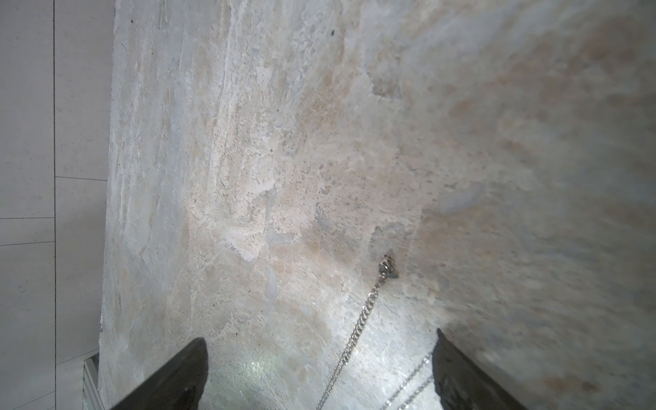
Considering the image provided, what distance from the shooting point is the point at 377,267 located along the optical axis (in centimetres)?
11.2

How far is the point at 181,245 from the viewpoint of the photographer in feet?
0.727

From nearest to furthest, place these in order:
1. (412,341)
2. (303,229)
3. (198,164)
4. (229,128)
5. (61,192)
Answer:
(412,341), (303,229), (229,128), (198,164), (61,192)

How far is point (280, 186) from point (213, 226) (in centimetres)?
8.1

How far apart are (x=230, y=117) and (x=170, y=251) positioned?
14.8 cm

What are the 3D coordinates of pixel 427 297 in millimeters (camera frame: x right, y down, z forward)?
(48, 32, 100)

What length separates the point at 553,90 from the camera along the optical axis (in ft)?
0.247

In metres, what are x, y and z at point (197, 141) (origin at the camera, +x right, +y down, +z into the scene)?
(-0.103, -0.060, 0.198)

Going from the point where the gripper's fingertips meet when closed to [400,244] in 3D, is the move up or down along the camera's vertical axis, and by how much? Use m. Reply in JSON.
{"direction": "up", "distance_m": 0.039}

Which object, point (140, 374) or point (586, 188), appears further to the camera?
point (140, 374)

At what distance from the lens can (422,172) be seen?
3.88 inches

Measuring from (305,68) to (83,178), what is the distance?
43.7cm

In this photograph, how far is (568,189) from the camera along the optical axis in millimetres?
74

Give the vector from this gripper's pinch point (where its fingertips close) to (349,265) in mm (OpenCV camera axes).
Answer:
(16, -27, 26)

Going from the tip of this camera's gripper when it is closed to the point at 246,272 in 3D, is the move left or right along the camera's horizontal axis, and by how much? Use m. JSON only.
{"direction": "left", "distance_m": 0.053}

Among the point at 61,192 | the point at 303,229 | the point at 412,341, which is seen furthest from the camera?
the point at 61,192

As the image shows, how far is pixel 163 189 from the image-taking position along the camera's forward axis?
0.783 ft

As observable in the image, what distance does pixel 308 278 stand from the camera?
137 mm

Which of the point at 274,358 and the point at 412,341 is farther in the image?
the point at 274,358

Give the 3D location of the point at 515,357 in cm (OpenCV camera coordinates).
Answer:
(7.2, 4.8, 8.4)

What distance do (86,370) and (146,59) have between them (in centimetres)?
57.5

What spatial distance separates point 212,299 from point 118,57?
31.3cm

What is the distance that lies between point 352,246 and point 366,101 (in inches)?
2.64

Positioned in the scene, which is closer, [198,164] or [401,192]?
[401,192]

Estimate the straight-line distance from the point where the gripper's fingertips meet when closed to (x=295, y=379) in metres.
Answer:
0.070

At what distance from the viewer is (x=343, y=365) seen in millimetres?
125

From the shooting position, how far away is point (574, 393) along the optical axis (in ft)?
0.248
